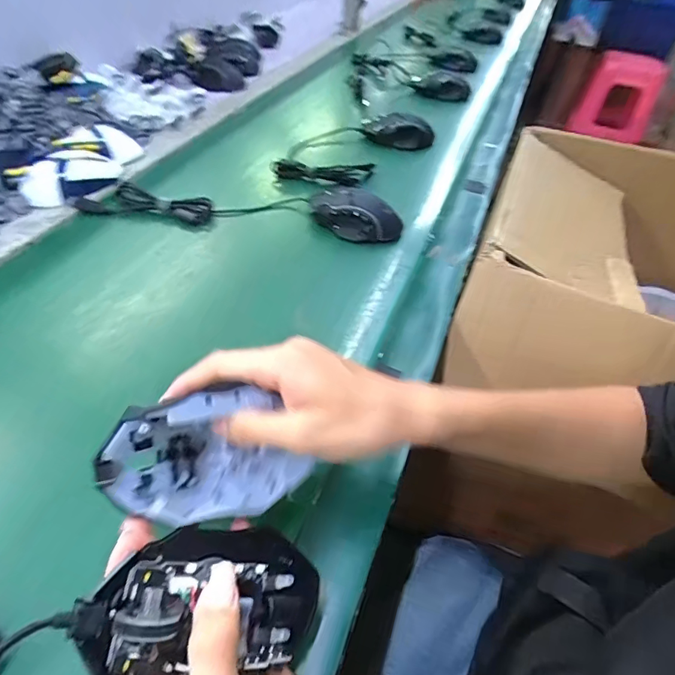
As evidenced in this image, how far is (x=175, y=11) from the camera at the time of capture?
1162mm

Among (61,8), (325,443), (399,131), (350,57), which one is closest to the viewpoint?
(325,443)

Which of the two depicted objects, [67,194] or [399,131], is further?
[399,131]

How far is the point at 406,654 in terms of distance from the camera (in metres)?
0.406

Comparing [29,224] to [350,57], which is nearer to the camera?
[29,224]

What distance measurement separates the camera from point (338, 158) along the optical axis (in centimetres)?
75.0

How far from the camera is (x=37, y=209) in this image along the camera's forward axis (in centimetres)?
52.8

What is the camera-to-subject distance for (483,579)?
43.5 cm

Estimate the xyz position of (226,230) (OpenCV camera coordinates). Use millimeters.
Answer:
(-136, -132, 560)

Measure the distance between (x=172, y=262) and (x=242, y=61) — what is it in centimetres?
54.0

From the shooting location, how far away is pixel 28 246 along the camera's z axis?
49.1 cm

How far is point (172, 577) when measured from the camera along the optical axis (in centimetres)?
20.7

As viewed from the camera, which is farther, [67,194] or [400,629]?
[67,194]

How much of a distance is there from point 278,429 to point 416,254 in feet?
1.124

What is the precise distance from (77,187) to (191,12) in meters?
0.879

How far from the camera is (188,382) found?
270 millimetres

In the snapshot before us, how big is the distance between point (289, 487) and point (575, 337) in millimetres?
311

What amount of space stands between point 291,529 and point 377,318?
0.704ft

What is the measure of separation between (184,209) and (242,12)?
0.862 m

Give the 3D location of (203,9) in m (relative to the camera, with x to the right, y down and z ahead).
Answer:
(-0.335, -0.816, 1.134)

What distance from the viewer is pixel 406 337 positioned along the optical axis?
43.6 centimetres

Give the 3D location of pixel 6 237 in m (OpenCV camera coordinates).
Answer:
(-0.355, -0.108, 0.490)

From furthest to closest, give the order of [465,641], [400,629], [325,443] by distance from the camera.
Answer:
[400,629] → [465,641] → [325,443]
